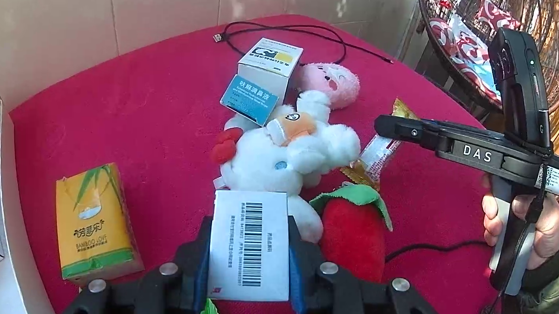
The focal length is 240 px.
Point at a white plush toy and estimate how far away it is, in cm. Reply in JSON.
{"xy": [290, 159], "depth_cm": 15.0}
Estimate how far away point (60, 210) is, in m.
0.125
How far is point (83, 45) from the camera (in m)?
0.257
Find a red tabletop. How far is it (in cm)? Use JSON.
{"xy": [124, 128], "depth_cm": 21.6}
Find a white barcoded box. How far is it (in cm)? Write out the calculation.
Position in the image: (250, 248)
Endpoints: (209, 244), (288, 248)
Size in the image = sqrt((288 - 209)**2 + (248 - 244)**2) = 79 px
Real size ~ 3.3 cm
Depth = focal length * real size / size in the image = 240 * 3.3 / 79 = 10.0 cm
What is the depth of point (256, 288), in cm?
8.6
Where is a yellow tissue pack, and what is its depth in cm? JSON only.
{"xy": [95, 221], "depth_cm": 12.5}
